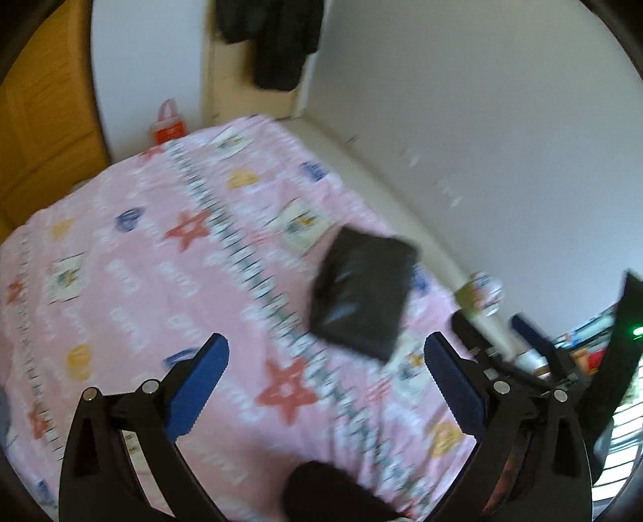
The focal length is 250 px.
distance pixel (451, 128) to pixel (414, 97) (centimeters):
32.3
camera-to-pixel (189, 102) distance (centimeters):
134.4
pixel (387, 318) camera distance (centimeters):
66.1
camera distance difference pixel (451, 128) vs pixel (332, 436) (centimeters):
68.5
closer: pixel (298, 159) or pixel (313, 350):
pixel (313, 350)
